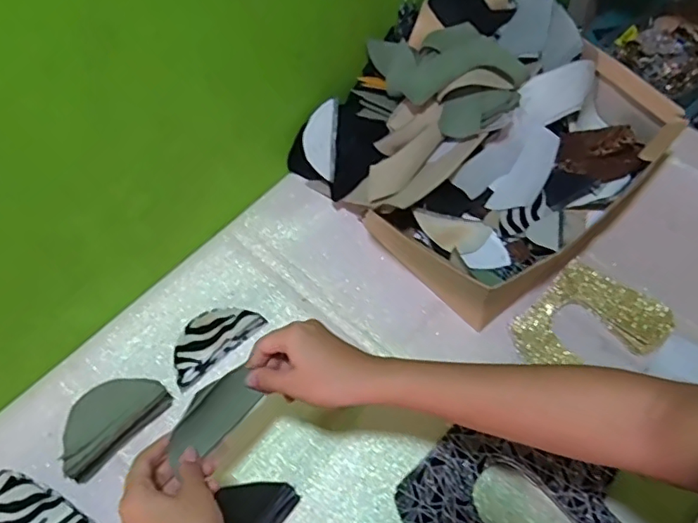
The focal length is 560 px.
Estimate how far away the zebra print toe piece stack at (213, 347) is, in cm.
63.5
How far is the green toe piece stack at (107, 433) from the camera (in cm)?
58.4
